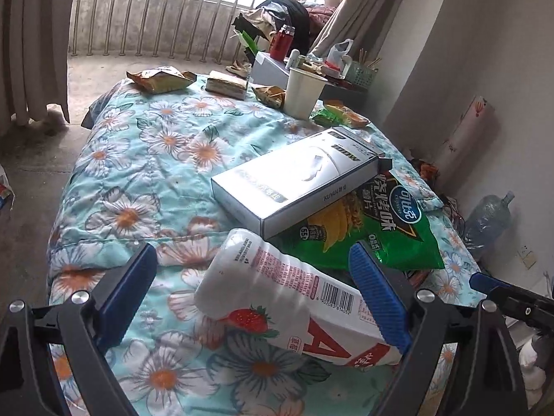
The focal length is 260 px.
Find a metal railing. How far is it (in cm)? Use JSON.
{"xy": [115, 4], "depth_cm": 149.5}
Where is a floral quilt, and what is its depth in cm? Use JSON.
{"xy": [207, 385], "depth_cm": 12.8}
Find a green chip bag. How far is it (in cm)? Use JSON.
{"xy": [380, 212], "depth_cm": 28.0}
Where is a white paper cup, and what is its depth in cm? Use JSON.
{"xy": [304, 87], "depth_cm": 42.4}
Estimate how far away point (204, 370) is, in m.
0.137
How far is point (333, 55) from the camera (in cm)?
128.7
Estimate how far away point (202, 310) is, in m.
0.139
